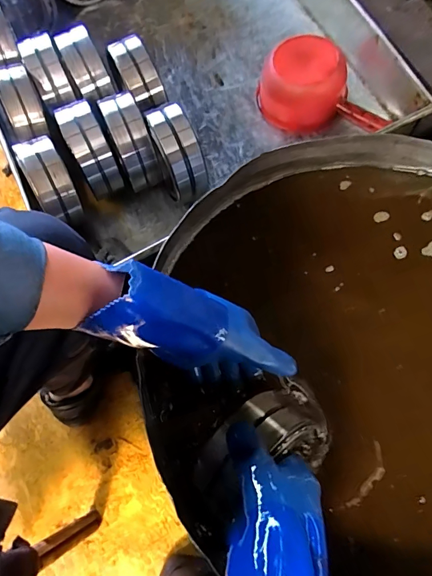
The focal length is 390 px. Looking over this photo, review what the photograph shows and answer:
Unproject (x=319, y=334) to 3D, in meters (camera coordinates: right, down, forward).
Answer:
(0.130, 0.059, 0.497)

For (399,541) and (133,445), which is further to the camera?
(133,445)

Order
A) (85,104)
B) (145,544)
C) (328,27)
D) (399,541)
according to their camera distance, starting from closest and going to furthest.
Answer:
(399,541) < (85,104) < (145,544) < (328,27)

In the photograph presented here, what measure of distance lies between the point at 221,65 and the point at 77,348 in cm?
64.8

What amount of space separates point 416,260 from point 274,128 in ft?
1.331

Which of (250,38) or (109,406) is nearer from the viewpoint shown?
(109,406)

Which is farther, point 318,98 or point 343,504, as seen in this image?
point 318,98

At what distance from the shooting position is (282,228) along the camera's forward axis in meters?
0.530

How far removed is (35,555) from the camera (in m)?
0.507

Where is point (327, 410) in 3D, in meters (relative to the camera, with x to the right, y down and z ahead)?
(0.138, 0.151, 0.482)

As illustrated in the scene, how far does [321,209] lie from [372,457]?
0.320 meters

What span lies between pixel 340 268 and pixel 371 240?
0.061 m

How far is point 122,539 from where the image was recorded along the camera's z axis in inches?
26.91

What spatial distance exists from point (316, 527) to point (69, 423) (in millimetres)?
522

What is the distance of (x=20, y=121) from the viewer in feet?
2.109

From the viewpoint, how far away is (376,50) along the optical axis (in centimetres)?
70.8

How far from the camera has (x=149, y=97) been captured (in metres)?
0.673

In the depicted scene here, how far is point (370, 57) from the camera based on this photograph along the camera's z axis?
0.730m

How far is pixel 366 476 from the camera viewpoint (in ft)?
1.486

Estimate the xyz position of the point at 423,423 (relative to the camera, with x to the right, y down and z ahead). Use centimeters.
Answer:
(24.4, 16.0, 46.4)

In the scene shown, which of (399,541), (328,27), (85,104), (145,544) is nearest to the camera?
(399,541)

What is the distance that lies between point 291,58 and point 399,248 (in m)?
0.403

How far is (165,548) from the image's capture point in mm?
677
